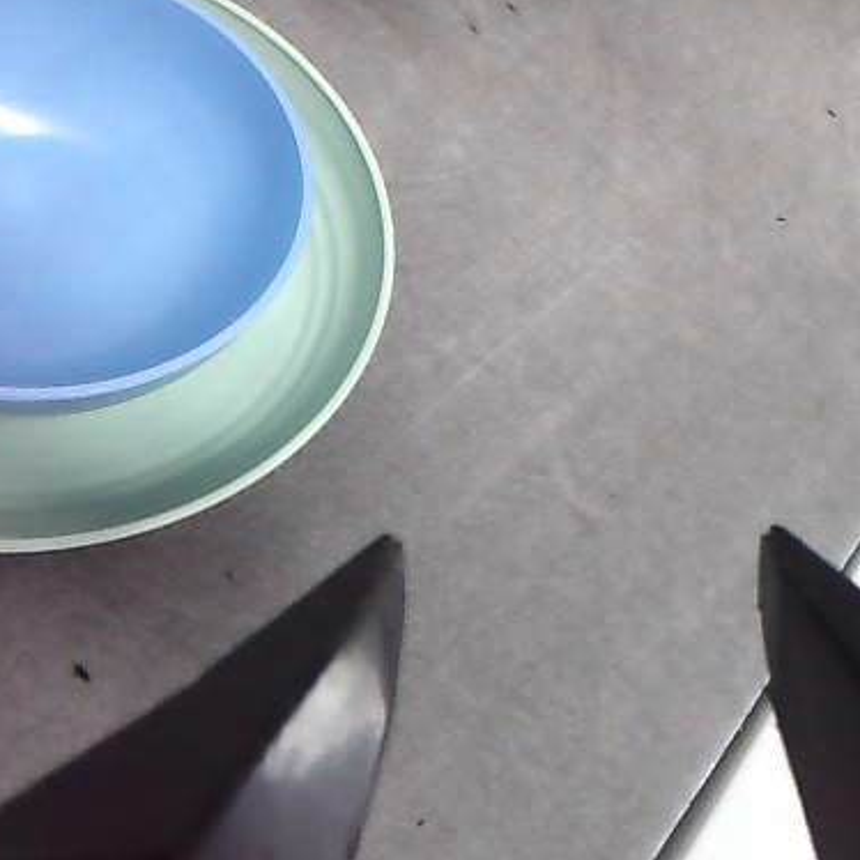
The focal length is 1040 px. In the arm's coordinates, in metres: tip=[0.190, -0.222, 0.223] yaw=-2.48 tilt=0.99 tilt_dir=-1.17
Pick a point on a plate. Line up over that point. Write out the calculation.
Plate: at (329, 336)
Where the gripper would land: (318, 817)
Gap right in the picture ≈ -0.019 m
Gap up in the picture ≈ 0.125 m
Picture right, in the arm's axes = (cos(yaw), sin(yaw)) = (cos(-2.48), sin(-2.48)) = (-0.789, -0.614)
Picture up, in the arm's axes = (-sin(yaw), cos(yaw)) = (0.614, -0.789)
Move = gap right · picture right + gap up · picture up = -0.019 · (-0.789, -0.614) + 0.125 · (0.614, -0.789) = (0.092, -0.087) m
Target = tip + move = (0.190, -0.222) + (0.092, -0.087) = (0.282, -0.309) m
Length of the move = √(0.092² + (-0.087)²) = 0.127 m
Lined up before moving (within 0.02 m)? 0.127 ≥ 0.02, so no
